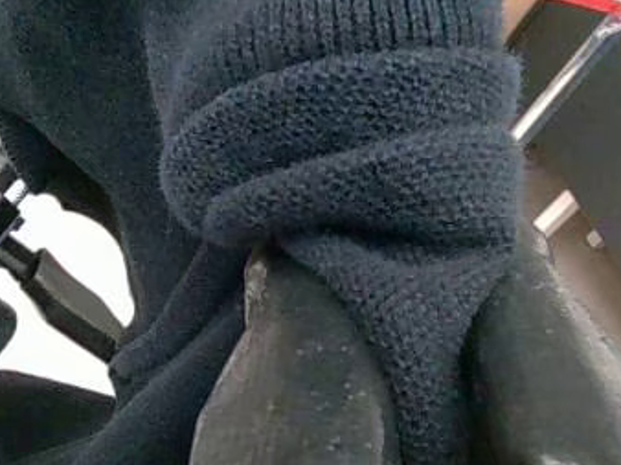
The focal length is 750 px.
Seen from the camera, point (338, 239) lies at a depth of 0.068 m.
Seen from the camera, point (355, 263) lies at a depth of 0.065 m.
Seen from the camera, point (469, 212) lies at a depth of 0.066 m.
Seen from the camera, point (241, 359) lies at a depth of 0.062 m.
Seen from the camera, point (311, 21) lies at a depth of 0.070 m.
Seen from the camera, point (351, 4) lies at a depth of 0.070 m.
